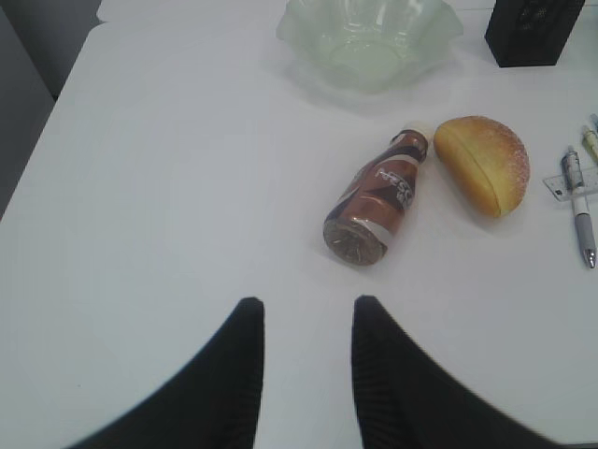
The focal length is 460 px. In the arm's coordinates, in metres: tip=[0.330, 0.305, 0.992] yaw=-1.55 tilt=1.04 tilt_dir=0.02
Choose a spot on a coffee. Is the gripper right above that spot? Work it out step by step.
Coffee: pixel (376, 198)
Spot straight below the gripper: below the picture
Error right in the picture ≈ 0.061 m
Error up in the picture ≈ 0.196 m
Picture right, in the arm's axes = (cos(yaw), sin(yaw)) = (cos(-1.55), sin(-1.55)) = (0.021, -1.000)
Picture up, in the arm's axes = (-sin(yaw), cos(yaw)) = (1.000, 0.021)
Move = error right · picture right + error up · picture up = 0.061 · (0.021, -1.000) + 0.196 · (1.000, 0.021) = (0.197, -0.057) m
Goal = tip + move = (0.330, 0.305) + (0.197, -0.057) = (0.527, 0.248) m
Distance to move = √(0.197² + (-0.057)²) = 0.205 m
Lined up (within 0.02 m)? 0.205 ≥ 0.02, so no
